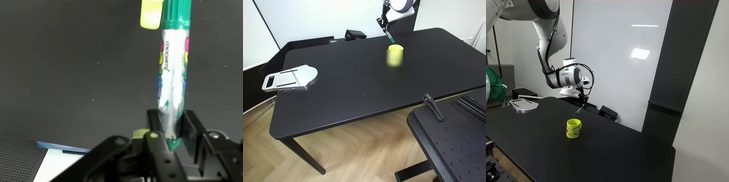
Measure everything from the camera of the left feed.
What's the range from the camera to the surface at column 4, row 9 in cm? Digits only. 30.7
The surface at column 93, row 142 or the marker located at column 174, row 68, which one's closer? marker located at column 174, row 68
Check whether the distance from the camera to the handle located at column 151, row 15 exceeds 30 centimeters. No
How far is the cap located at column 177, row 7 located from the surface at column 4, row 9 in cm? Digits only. 24.7
